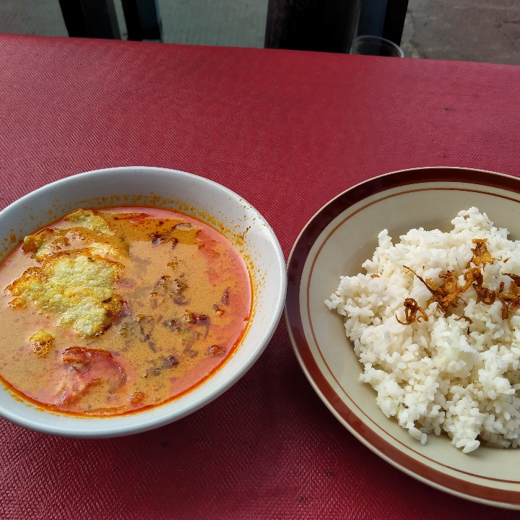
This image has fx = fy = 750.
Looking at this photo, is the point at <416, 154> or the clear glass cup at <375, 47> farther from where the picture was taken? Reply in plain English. Probably the clear glass cup at <375, 47>.
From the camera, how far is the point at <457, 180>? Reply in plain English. That's 62.2 cm.
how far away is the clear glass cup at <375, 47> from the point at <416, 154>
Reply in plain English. 42.6 cm or so.
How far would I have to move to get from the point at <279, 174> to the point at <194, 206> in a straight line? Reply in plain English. Just about 12.3 cm.
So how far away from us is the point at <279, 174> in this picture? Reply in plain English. That's 68.8 cm.
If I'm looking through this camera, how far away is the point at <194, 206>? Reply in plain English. Estimated at 59.5 cm.
